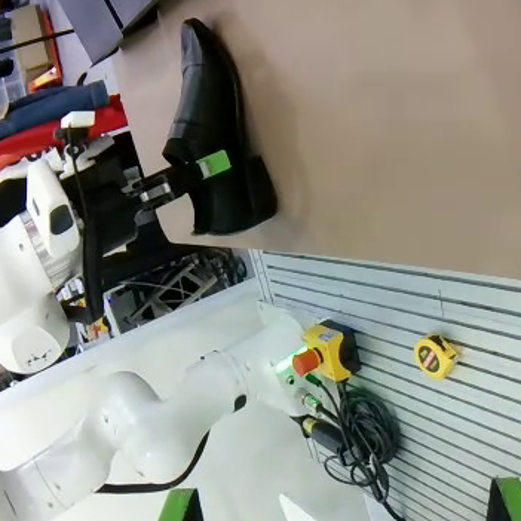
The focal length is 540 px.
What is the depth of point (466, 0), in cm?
31.3
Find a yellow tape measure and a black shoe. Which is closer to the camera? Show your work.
Yellow tape measure: pixel (434, 354), depth ~ 71.4 cm
Black shoe: pixel (233, 201), depth ~ 59.1 cm
Comparison: 59.1 < 71.4
Answer: black shoe
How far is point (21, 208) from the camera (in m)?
1.55
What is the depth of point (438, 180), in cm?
41.7
